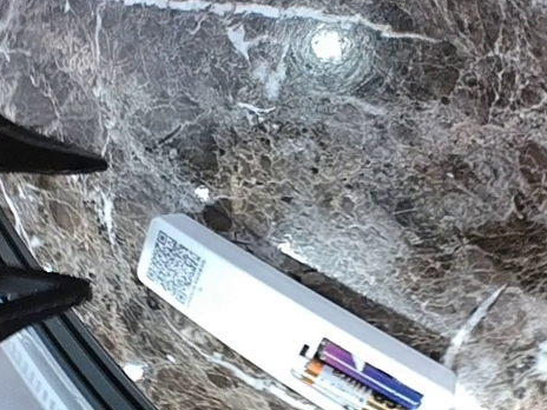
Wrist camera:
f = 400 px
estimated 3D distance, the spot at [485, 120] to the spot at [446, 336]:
84 millimetres
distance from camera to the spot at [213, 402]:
197 millimetres
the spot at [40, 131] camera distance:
252 millimetres
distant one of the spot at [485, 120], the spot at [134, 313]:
The spot at [134, 313]
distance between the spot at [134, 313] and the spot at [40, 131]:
148 millimetres
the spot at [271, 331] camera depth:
154 millimetres
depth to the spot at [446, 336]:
143 millimetres
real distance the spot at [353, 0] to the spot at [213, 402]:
206 millimetres
